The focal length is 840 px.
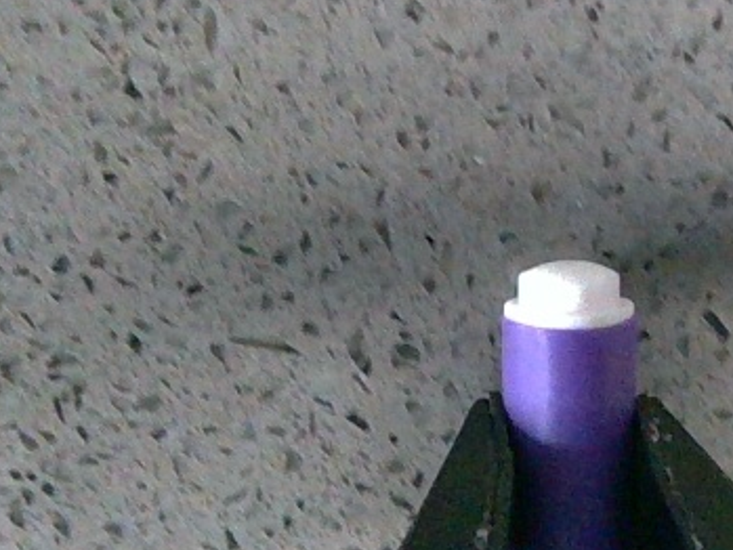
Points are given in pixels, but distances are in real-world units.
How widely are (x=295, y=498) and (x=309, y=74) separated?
54mm

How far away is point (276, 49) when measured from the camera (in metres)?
0.10

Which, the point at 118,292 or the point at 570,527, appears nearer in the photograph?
the point at 570,527

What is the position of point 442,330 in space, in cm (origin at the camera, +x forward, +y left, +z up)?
(10.6, -1.0, -0.7)

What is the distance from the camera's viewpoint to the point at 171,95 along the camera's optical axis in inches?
4.18

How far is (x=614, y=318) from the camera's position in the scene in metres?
0.09

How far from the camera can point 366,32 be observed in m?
0.10

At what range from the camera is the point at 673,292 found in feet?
0.34

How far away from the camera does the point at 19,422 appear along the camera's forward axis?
0.11 metres

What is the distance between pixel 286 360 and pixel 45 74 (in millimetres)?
46

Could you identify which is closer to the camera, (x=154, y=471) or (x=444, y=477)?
(x=444, y=477)

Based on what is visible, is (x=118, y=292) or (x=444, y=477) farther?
(x=118, y=292)

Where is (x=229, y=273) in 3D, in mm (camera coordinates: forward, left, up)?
(108, 17, 0)

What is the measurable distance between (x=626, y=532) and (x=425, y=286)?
38 millimetres

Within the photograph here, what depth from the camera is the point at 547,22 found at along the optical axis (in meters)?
0.10

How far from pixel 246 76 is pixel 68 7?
23mm

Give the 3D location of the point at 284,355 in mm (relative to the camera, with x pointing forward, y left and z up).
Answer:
(109, 10, -10)

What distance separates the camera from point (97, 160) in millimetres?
108

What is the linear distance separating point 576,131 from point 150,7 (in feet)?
0.18

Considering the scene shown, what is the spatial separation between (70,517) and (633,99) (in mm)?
89

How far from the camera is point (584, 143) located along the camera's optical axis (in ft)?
0.33
